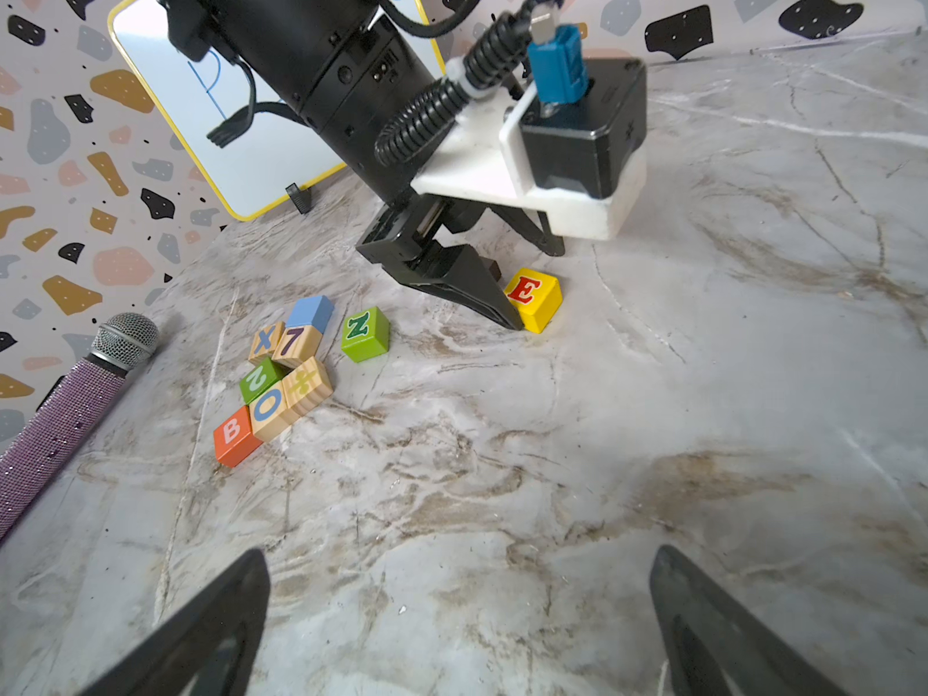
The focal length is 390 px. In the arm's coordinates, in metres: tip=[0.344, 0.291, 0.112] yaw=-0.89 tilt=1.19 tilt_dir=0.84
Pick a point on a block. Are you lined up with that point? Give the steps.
Block: pixel (532, 291)
Where the gripper would land if lowered straight down: (546, 620)
Error right in the picture ≈ 0.018 m, after correcting for the viewing angle (in raw pixels, the point is left of the landing spot)
Error up in the picture ≈ 0.153 m
Picture right, in the arm's axes = (cos(yaw), sin(yaw)) = (cos(-0.89), sin(-0.89)) = (0.629, -0.777)
Picture up, in the arm's axes = (-sin(yaw), cos(yaw)) = (0.777, 0.629)
Move = error right · picture right + error up · picture up = 0.018 · (0.629, -0.777) + 0.153 · (0.777, 0.629) = (0.130, 0.082) m
Goal = tip + move = (0.344, 0.291) + (0.130, 0.082) = (0.474, 0.373) m
Length of the move = √(0.130² + 0.082²) = 0.154 m
Lined up (within 0.02 m)? 0.154 ≥ 0.02, so no
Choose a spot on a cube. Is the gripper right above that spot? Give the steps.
Cube: pixel (234, 441)
Where the gripper would land if lowered straight down: (546, 620)
Error right in the picture ≈ -0.203 m
Error up in the picture ≈ 0.104 m
Picture right, in the arm's axes = (cos(yaw), sin(yaw)) = (cos(-0.89), sin(-0.89)) = (0.629, -0.777)
Picture up, in the arm's axes = (-sin(yaw), cos(yaw)) = (0.777, 0.629)
Move = error right · picture right + error up · picture up = -0.203 · (0.629, -0.777) + 0.104 · (0.777, 0.629) = (-0.047, 0.223) m
Goal = tip + move = (0.344, 0.291) + (-0.047, 0.223) = (0.297, 0.514) m
Length of the move = √((-0.047)² + 0.223²) = 0.228 m
Lined up (within 0.02 m)? 0.228 ≥ 0.02, so no
